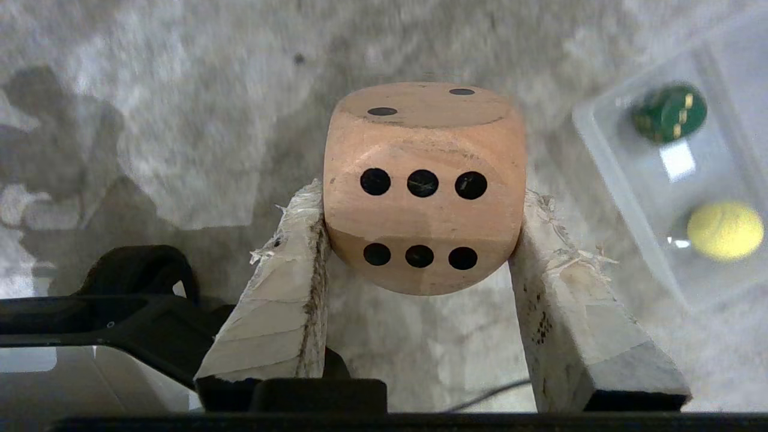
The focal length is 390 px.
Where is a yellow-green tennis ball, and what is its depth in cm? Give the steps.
Position in the image: (724, 231)
Endpoints: (720, 202), (730, 261)
Size in the image = sqrt((730 - 720)**2 + (261 - 202)**2) = 60 px
Actual size ~ 6.8 cm
Distance from the camera = focal length * actual size / size in the image = 390 * 6.8 / 60 = 44.2 cm
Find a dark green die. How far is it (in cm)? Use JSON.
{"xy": [668, 112], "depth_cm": 39.2}
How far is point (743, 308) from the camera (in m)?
0.461
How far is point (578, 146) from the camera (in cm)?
43.6
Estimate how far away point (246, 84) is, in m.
0.459
